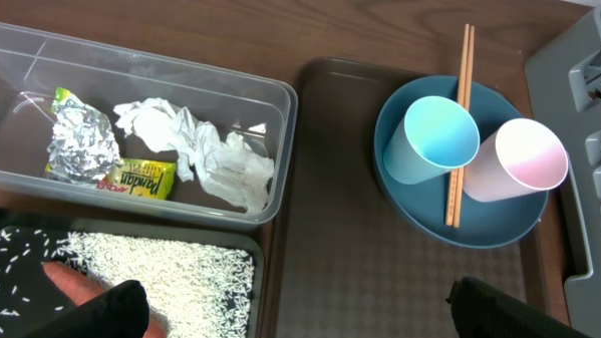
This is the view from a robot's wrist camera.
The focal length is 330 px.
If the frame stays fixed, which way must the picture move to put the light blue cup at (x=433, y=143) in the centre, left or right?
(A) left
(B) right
(A) left
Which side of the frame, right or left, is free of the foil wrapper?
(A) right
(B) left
(A) right
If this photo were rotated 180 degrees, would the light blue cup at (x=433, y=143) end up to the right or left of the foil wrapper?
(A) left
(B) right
(A) left
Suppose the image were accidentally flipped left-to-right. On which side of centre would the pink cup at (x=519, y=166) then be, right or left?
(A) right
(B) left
(B) left
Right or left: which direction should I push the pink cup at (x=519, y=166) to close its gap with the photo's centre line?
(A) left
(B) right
(A) left
